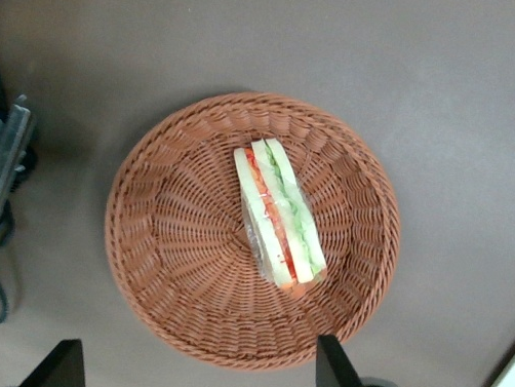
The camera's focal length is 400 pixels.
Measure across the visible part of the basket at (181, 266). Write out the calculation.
Actual span ≈ 29.1 cm
Edges: (125, 298), (379, 163)
Span in pixels = √((379 - 125)² + (298 - 163)²) = 288 px
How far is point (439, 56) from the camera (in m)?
0.397
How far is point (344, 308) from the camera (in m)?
0.431
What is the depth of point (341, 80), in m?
0.405
